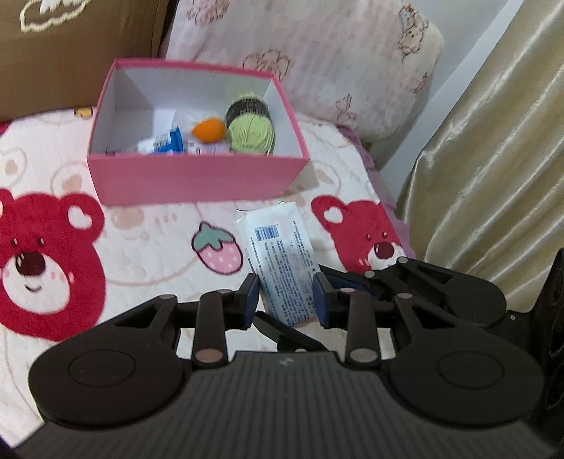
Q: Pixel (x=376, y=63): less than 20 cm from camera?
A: nope
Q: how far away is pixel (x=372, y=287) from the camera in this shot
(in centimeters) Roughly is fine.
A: It's roughly 16 cm from the lens.
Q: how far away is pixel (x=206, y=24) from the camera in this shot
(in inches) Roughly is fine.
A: About 13 in from the camera.
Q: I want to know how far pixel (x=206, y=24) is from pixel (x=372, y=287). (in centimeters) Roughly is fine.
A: The distance is about 45 cm.
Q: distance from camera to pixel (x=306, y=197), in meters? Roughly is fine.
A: Roughly 0.47 m from the viewpoint.
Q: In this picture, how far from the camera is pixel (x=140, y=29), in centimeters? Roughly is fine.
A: Estimated at 29 cm.
